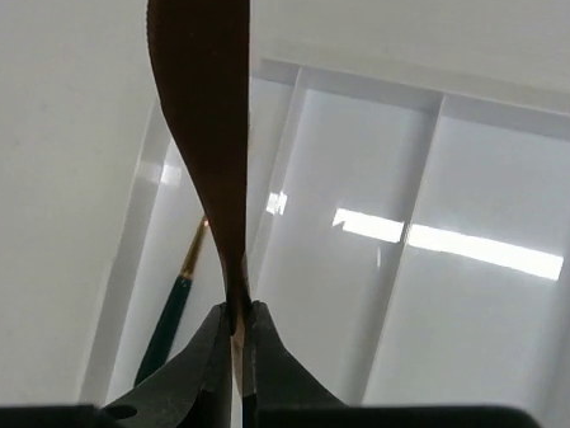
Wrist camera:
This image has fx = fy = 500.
Input: What's the camera's distance to the spot at (141, 235)? Reply in plain English.
Output: The distance between the lens and the spot at (141, 235) is 323 mm.
Input: How far does the camera sit from the spot at (151, 136)? Reply in plain English.
Output: The spot at (151, 136) has a depth from the camera of 330 mm.
Input: The spot at (14, 259) is how far from the spot at (339, 107)? Reply in plain English.
Output: Measured point to point, the spot at (339, 107) and the spot at (14, 259) are 244 mm apart.
Input: please estimate depth for the spot at (339, 107)
Reply in plain English.
Output: The distance from the camera to the spot at (339, 107) is 311 mm.
